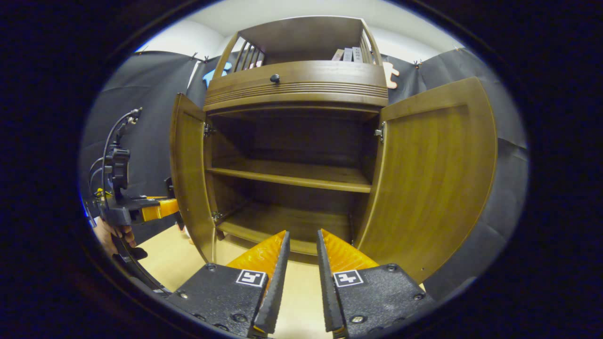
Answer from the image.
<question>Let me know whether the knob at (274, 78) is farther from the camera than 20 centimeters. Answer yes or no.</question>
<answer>yes</answer>
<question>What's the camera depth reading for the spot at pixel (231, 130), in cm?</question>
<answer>52.0</answer>
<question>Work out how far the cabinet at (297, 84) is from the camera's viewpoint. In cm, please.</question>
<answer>30.8</answer>
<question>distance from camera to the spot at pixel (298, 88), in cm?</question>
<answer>30.8</answer>
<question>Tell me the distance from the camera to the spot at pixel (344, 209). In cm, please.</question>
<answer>68.9</answer>
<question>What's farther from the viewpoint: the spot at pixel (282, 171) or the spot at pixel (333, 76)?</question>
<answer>spot at pixel (282, 171)</answer>
